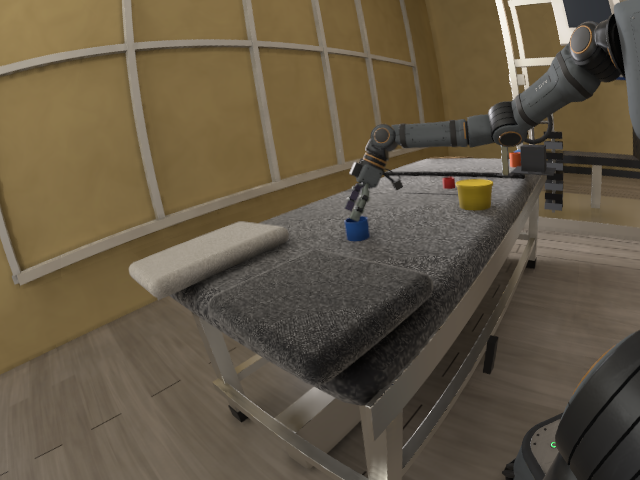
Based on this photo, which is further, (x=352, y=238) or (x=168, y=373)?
(x=168, y=373)

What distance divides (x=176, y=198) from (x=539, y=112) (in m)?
2.492

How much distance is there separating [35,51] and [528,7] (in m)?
6.774

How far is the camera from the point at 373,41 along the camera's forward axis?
4076 mm

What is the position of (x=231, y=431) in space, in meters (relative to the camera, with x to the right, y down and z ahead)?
(-0.349, 0.756, 1.122)

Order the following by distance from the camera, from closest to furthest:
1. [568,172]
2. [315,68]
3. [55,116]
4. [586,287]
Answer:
[586,287] < [55,116] < [315,68] < [568,172]

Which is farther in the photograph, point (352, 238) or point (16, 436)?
point (16, 436)

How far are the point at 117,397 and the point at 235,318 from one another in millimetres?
1411

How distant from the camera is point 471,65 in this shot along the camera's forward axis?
5174 millimetres

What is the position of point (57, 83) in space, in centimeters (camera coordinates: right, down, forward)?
(-183.5, -109.4, 161.0)

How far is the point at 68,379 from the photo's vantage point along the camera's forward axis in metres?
1.454

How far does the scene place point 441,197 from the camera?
1163 mm

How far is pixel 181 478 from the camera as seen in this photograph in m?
0.896

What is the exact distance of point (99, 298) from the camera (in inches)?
80.94

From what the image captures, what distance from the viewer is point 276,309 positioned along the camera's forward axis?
0.476 metres

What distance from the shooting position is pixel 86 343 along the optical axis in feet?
6.052

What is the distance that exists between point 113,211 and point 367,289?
7.442 ft

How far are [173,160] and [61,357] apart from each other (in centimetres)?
171.7

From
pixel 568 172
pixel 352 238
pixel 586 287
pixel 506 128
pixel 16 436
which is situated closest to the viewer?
pixel 506 128

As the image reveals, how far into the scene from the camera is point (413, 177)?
1646 millimetres

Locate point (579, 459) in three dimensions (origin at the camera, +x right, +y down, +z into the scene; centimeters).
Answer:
(8.8, 7.5, 7.0)

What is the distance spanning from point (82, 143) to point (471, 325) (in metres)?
2.710

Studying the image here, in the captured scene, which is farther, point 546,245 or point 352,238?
point 546,245
